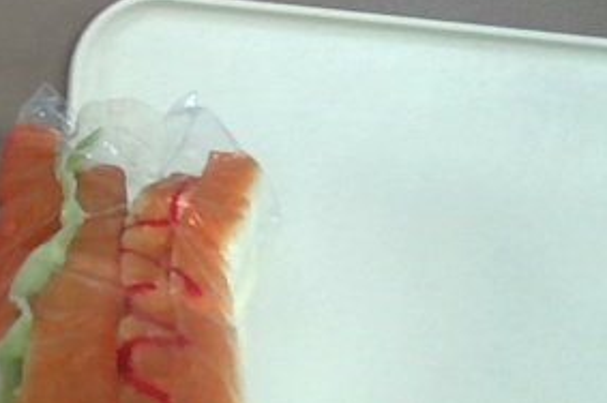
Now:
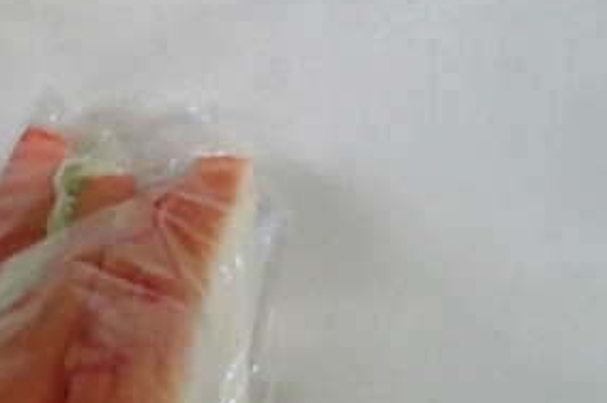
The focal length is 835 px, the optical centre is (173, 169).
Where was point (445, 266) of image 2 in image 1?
[469, 232]
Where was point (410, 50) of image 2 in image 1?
[476, 112]
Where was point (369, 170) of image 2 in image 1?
[441, 173]
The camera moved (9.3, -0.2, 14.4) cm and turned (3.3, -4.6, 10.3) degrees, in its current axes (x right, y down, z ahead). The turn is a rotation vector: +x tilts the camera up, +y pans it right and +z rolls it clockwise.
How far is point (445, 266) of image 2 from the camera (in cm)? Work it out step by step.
Same point in image 1: (469, 232)
Lens distortion: small
Corrected for the turn = (469, 232) rotated by (-3.3, 4.6, -10.3) degrees = (559, 221)
Parallax in x = 559 - 445 = 114 px
Pixels from centre = 559 - 173 = 386 px
Depth = (focal length * move right - pixels from centre * move ahead) / parallax = (835 * 9.3 - 386 * 14.4) / 114 = (7765.5 - 5558.4) / 114 = 2207.1 / 114 = 19.4 cm
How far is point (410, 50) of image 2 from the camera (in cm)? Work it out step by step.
Same point in image 1: (476, 112)
Lens distortion: small
Corrected for the turn = (476, 112) rotated by (-3.3, 4.6, -10.3) degrees = (541, 98)
Parallax in x = 541 - 410 = 131 px
Pixels from centre = 541 - 173 = 368 px
Depth = (focal length * move right - pixels from centre * move ahead) / parallax = (835 * 9.3 - 368 * 14.4) / 131 = (7765.5 - 5299.2) / 131 = 2466.3 / 131 = 18.8 cm
